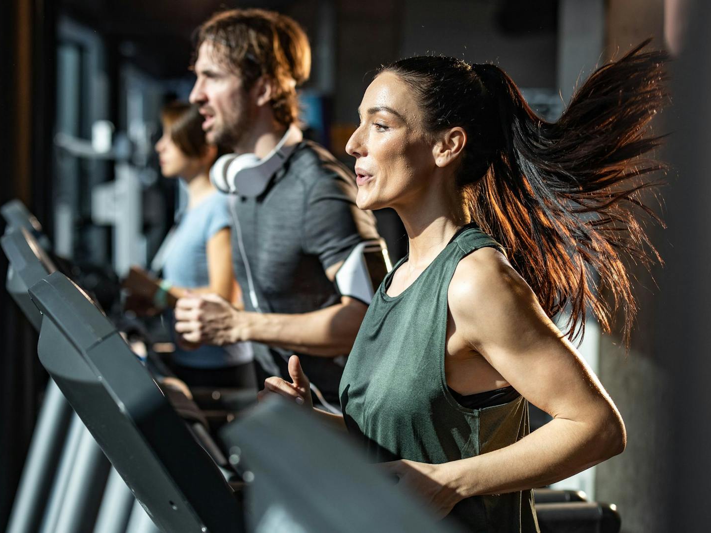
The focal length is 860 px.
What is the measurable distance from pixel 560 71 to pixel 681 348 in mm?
795

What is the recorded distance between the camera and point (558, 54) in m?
1.89

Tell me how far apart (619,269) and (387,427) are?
377mm

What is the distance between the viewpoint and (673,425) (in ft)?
4.92

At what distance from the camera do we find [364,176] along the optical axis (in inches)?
41.6

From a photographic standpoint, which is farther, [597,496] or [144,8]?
[144,8]

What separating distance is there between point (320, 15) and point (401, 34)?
830 mm

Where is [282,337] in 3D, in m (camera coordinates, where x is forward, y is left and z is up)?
(1.57, 0.13, -0.13)

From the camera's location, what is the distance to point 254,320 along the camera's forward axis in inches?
64.3

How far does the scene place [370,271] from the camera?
58.0 inches

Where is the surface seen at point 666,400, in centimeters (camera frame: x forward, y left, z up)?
(152, -55, -24)

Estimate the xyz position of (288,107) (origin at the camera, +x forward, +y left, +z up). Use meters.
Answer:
(1.75, 0.14, 0.32)

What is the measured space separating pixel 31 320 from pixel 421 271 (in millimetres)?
836

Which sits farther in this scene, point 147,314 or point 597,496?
point 147,314

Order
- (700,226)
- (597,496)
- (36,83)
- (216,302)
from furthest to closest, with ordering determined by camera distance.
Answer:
(36,83), (597,496), (216,302), (700,226)

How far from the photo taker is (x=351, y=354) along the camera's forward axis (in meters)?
1.15

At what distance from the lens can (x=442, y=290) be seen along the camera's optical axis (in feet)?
3.24

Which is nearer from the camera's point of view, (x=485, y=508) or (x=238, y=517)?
(x=238, y=517)

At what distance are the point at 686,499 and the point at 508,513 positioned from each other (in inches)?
21.2

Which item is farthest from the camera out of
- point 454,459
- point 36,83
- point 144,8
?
point 144,8

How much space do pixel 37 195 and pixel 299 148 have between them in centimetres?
142

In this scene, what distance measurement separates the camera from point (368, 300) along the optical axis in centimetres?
142

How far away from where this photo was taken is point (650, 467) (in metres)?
1.64
